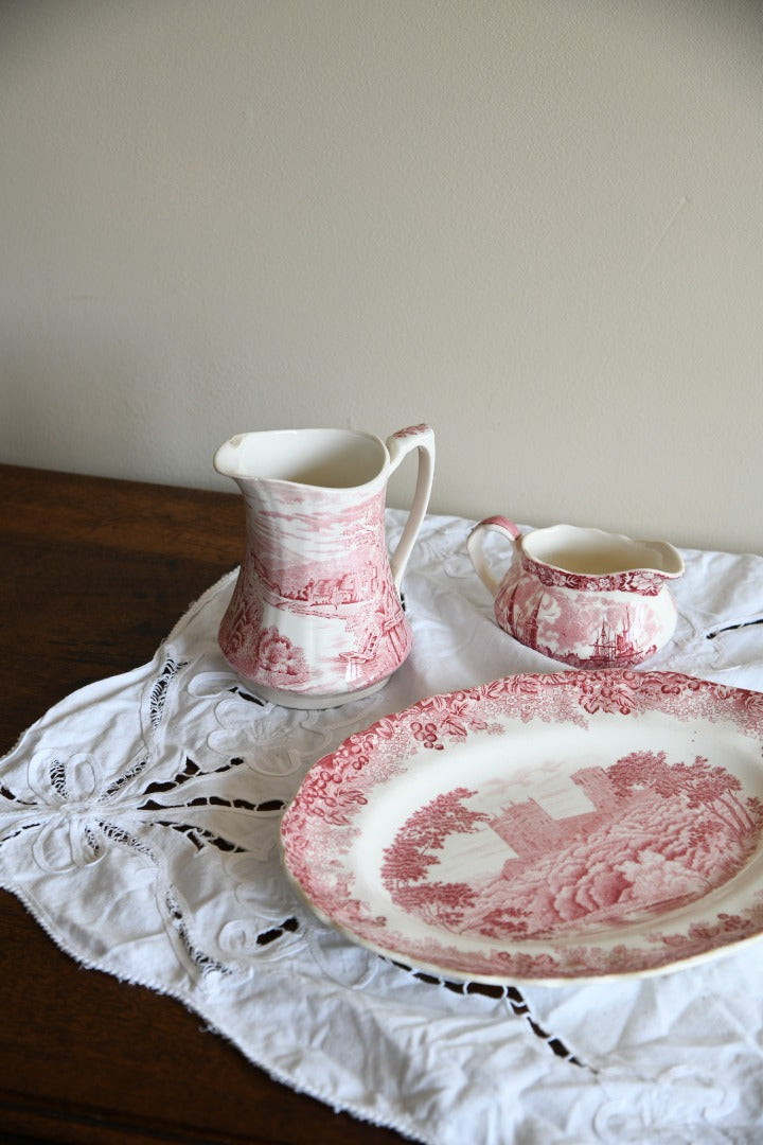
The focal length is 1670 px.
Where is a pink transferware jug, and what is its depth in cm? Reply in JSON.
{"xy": [319, 562], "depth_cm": 94.6}
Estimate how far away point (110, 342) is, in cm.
124.7
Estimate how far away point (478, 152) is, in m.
1.116
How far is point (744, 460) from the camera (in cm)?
118.2
